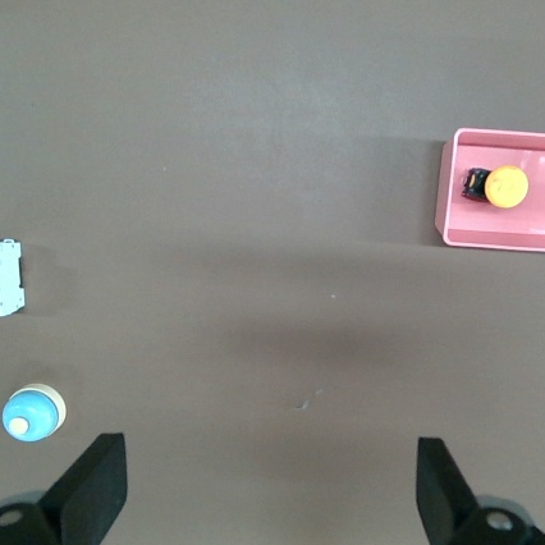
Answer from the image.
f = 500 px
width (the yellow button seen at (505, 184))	4 centimetres.
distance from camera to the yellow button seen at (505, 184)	45 centimetres.
